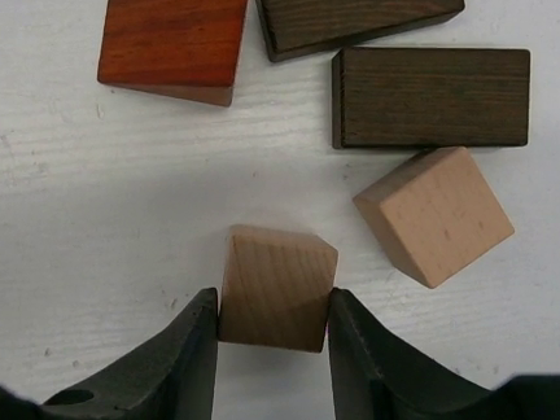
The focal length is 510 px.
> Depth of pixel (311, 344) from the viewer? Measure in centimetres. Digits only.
14.2
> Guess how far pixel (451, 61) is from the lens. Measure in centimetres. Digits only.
15.2
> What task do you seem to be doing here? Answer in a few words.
Picking up or placing wooden blocks
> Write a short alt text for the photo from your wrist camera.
A black gripper and several wooden blocks in different tones on a pale, worn surface.
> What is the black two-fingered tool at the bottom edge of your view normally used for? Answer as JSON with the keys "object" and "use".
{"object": "gripper", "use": "grasping and moving objects"}
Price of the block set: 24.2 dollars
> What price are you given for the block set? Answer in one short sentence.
The block set costs 24.2 dollars.
